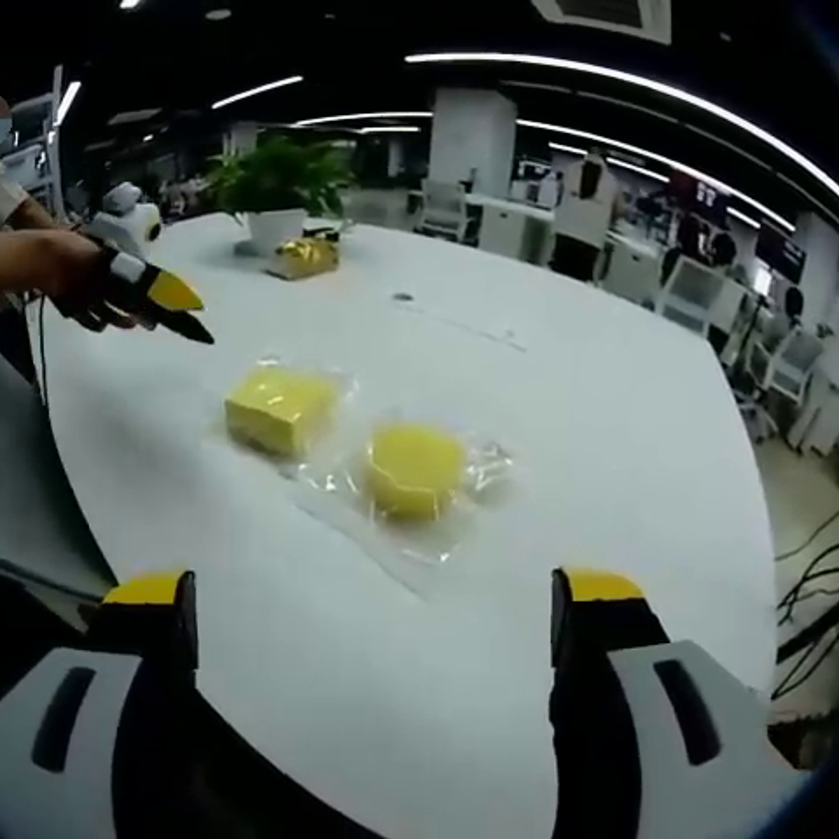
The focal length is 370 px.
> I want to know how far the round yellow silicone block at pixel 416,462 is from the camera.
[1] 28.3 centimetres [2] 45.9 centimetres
1
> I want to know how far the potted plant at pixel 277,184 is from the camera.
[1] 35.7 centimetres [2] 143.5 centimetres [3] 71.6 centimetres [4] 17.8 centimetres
3
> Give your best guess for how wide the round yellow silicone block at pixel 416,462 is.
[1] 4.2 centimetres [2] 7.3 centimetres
2
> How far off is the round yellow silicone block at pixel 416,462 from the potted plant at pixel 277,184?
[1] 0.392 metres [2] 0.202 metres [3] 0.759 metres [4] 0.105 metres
3
